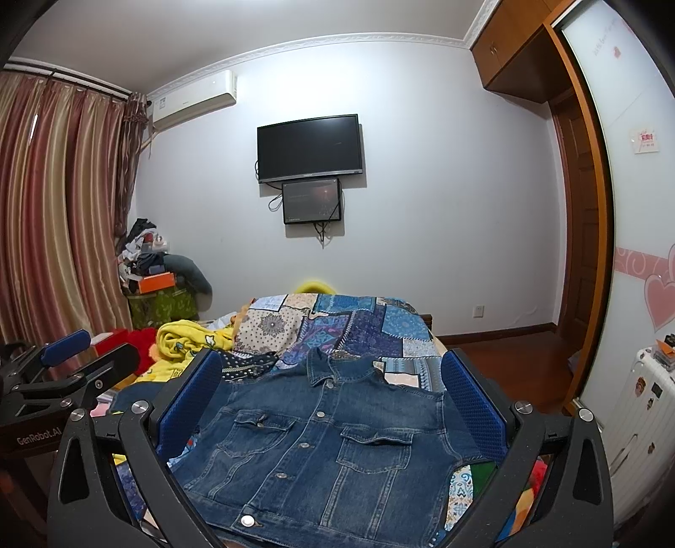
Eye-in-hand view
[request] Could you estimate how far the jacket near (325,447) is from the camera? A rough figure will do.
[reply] 39 cm.
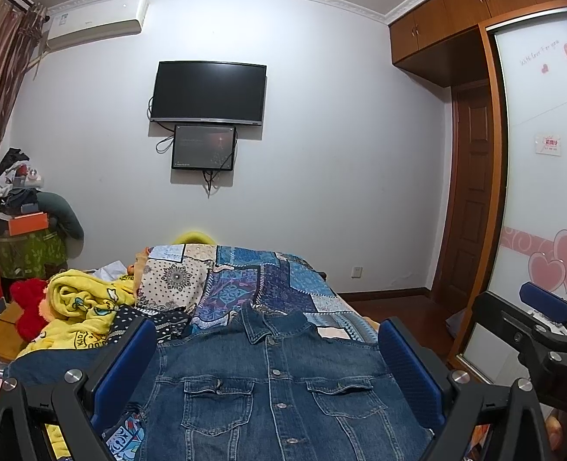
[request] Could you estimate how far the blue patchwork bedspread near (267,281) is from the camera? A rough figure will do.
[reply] 89 cm.
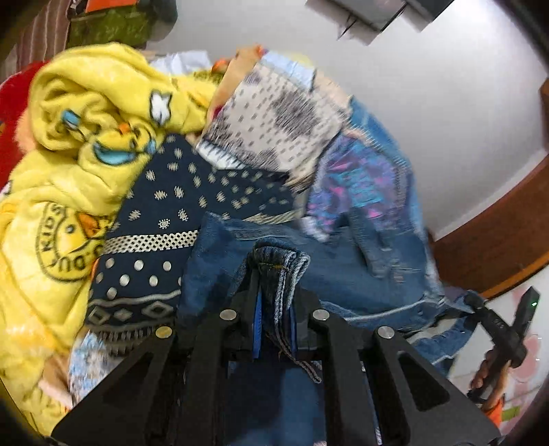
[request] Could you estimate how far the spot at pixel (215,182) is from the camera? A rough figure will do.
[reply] 24 cm.
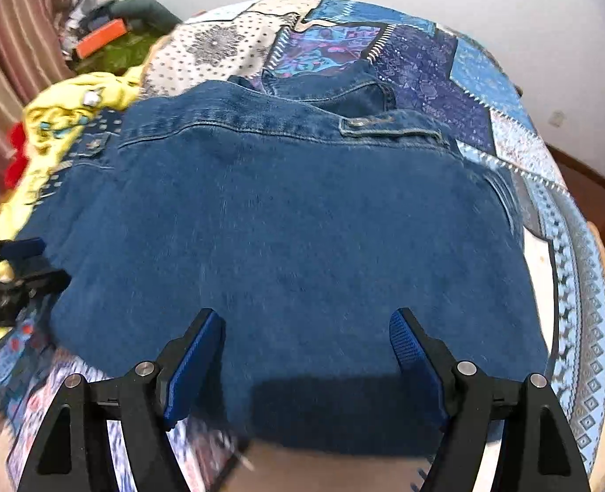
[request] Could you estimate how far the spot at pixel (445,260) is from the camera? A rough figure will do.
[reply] 12 cm.
